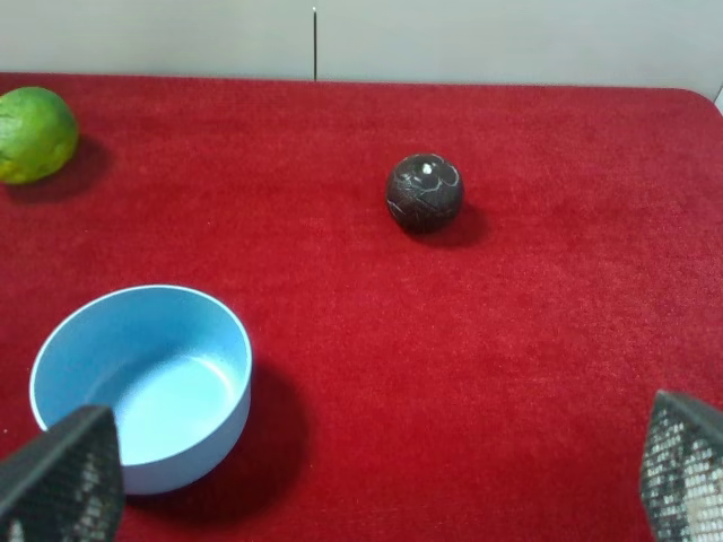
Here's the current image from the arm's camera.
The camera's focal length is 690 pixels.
Query: Which has the larger distance to the camera, point (599,278) or point (176,303)?
A) point (599,278)
B) point (176,303)
Result: A
Query: Which would the camera see as farther away: point (198,481) or point (112,460)?
A) point (112,460)
B) point (198,481)
Result: B
Query: I need the actual distance from point (112,460) to point (331,447), not the on-screen one.
A) 27.3 in
B) 17.9 in
C) 41.8 in
D) 11.7 in
Result: D
Query: distance camera point (331,447)
A) 16.2 in
B) 24.2 in
Result: A
Query: Judging by depth only, is point (237,155) nearer to the viewer than point (349,337)?
A) No
B) Yes
Result: A
Query: need distance point (176,303) to point (198,481)
A) 8.8 in
B) 4.1 in
Result: B
